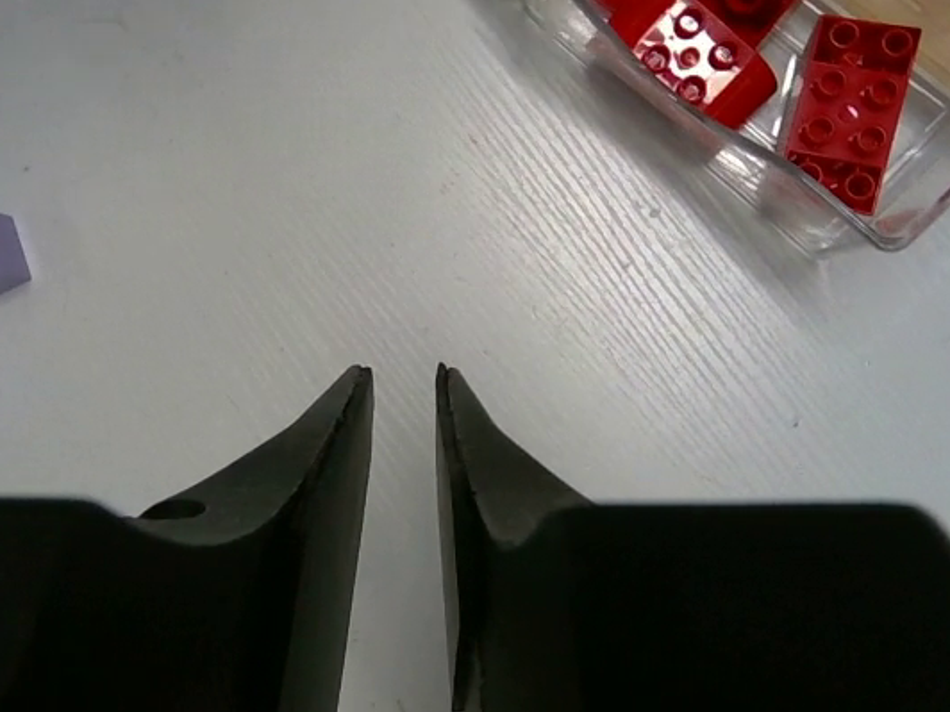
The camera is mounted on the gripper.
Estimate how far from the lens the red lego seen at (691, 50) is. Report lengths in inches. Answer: Around 9 in.
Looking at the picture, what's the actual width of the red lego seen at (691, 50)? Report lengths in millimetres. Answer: Around 27 mm across.
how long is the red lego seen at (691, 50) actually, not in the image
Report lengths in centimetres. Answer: It comes to about 5 cm.
